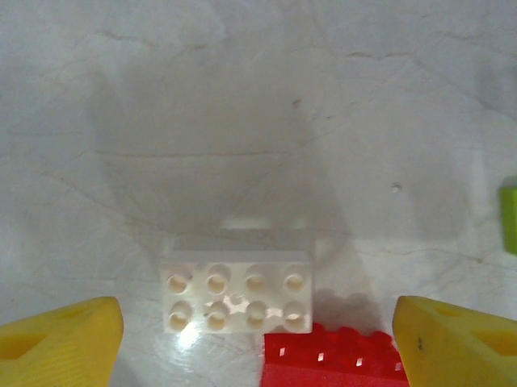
### Cropping steadily from the left border, which object starts losing pixels first: the white lego seen at (236,290) or the red lego seen at (335,359)?
The white lego

### Which side of the photo, bottom or top, should a crop start from so that the red lego seen at (335,359) disappears before the white lego seen at (236,290)?
Bottom

### In standard image coordinates, where y grows downward, which of the red lego seen at (335,359) or the white lego seen at (236,290) has the larger y value?
The red lego

### Which side edge of the image does the red lego seen at (335,359) manage to be nearer to than the white lego seen at (236,290), left or right?
Right

